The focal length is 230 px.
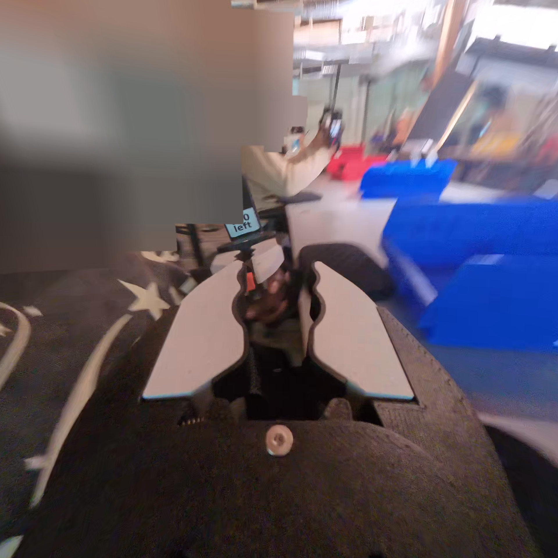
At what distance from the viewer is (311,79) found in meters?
4.964

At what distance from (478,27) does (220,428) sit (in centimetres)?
104.1

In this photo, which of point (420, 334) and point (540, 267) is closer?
point (540, 267)

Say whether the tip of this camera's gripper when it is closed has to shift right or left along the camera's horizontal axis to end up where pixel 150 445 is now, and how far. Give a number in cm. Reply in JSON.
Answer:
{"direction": "left", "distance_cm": 2.7}

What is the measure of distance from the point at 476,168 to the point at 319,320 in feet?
10.404

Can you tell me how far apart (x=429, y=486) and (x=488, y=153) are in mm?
3268

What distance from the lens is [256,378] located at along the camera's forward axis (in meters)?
0.242

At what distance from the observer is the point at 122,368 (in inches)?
2.70

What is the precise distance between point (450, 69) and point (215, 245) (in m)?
1.314

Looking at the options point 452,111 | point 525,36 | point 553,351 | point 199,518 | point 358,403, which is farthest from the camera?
point 452,111

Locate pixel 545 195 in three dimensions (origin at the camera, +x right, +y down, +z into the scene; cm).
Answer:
(62.1, -19.4, 54.5)

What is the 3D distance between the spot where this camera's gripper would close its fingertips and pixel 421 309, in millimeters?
176

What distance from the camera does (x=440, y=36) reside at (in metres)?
4.104

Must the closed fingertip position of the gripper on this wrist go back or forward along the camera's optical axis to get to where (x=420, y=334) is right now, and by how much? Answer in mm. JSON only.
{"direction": "forward", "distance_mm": 117}

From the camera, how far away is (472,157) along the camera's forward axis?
2302 millimetres

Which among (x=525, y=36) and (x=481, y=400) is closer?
(x=481, y=400)

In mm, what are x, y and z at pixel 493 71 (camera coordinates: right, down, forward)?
(580, -561, 633)

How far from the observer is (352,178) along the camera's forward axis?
1.339 m

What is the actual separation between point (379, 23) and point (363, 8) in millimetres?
1109

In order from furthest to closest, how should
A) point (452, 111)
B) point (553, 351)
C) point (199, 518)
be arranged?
1. point (452, 111)
2. point (553, 351)
3. point (199, 518)

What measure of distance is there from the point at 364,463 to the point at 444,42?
6.241m

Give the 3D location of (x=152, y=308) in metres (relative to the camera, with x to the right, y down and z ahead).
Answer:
(-0.121, 0.028, 0.225)

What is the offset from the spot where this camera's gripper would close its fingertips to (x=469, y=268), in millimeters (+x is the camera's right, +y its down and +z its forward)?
(152, 0, 42)

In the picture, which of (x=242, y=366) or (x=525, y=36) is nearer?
(x=242, y=366)

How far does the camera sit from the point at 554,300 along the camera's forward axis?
7.56 inches

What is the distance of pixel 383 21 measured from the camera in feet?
13.663

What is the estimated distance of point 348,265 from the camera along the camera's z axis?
370 millimetres
